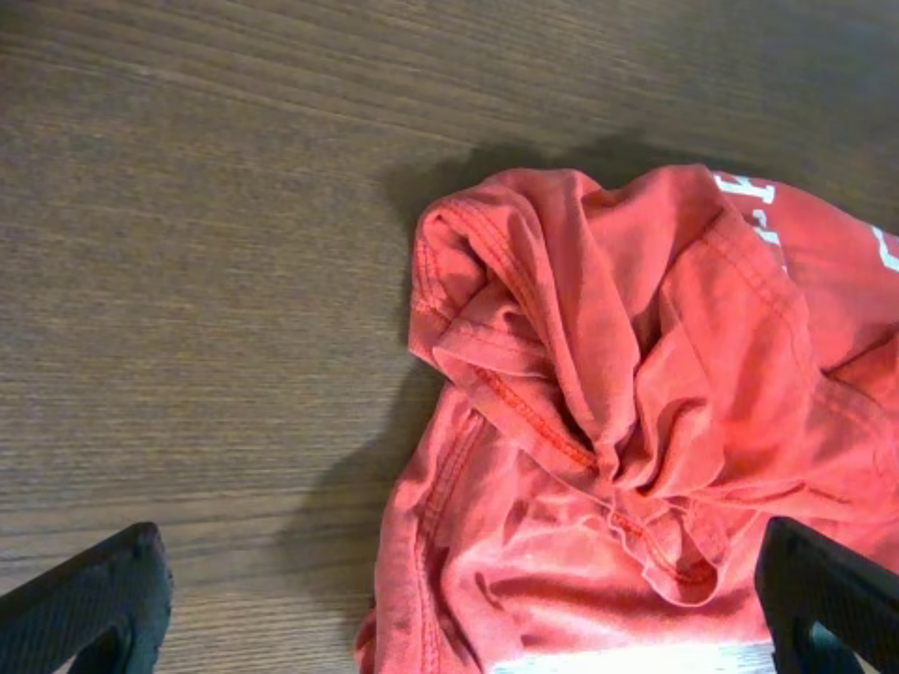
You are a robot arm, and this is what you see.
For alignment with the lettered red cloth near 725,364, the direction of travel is right.
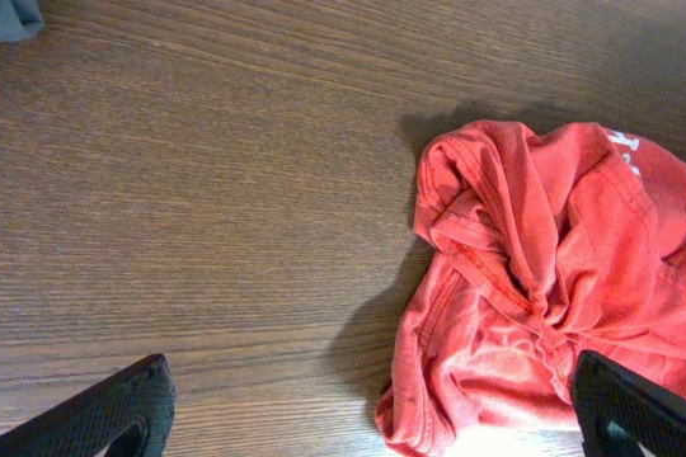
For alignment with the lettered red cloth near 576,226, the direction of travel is right.
